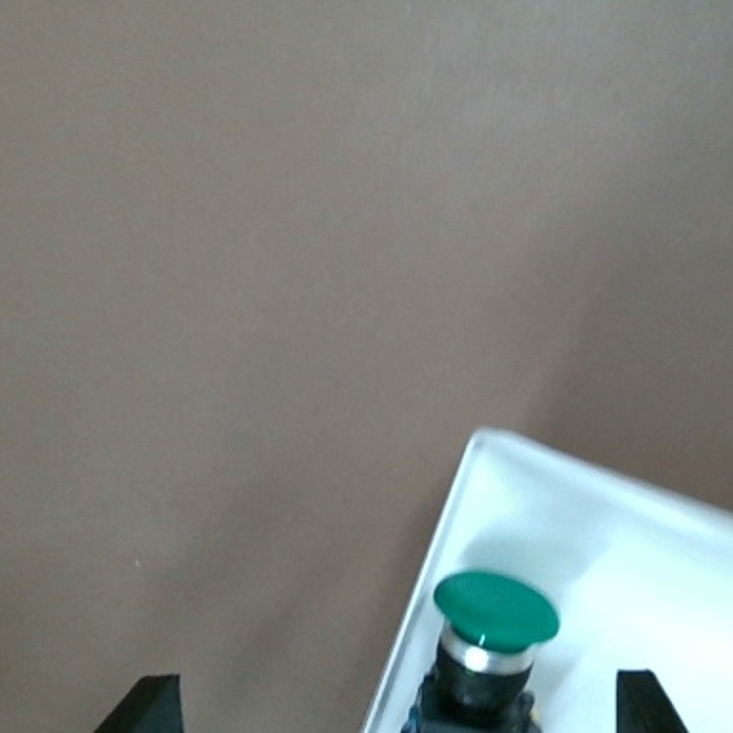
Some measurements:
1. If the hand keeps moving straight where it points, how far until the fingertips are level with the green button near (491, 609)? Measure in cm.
5.2 centimeters
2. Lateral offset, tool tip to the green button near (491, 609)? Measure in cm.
right 2.4 centimeters
